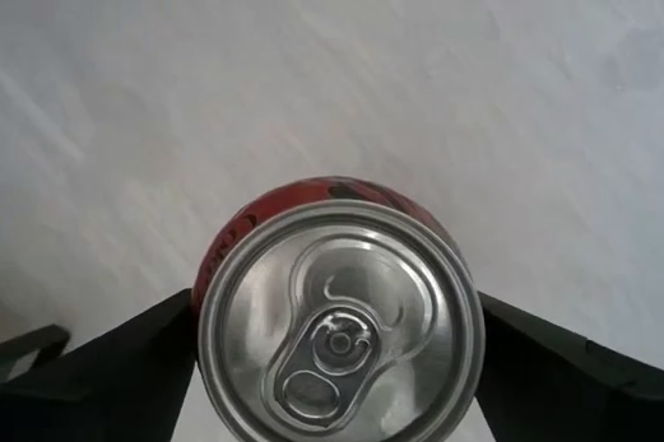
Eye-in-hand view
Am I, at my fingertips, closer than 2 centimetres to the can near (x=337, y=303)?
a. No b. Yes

a

